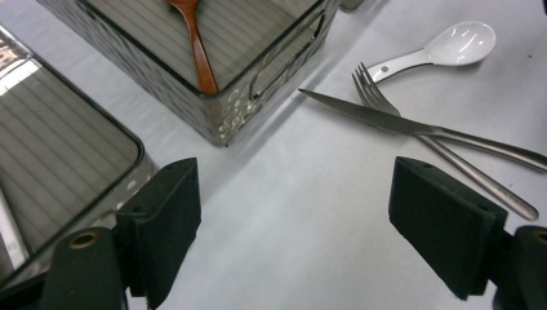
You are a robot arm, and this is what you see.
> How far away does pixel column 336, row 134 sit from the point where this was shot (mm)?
about 237 mm
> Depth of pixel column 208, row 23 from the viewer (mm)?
about 260 mm
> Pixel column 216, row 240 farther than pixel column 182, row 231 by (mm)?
about 116 mm
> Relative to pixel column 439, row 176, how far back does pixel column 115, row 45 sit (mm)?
about 108 mm
